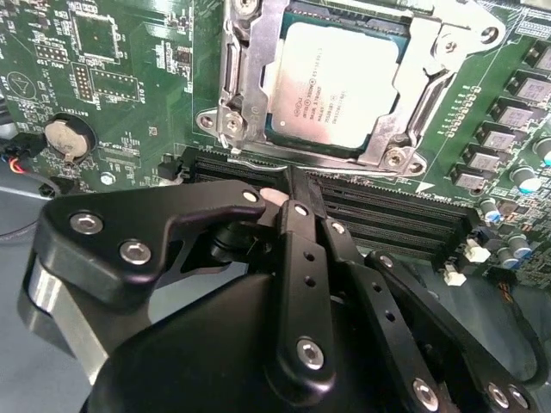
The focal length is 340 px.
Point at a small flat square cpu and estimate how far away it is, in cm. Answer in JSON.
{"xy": [337, 83], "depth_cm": 12.4}
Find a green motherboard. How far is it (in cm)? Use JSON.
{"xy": [120, 77], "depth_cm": 14.2}
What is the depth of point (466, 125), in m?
0.136
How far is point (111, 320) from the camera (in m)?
0.066
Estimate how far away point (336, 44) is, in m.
0.115
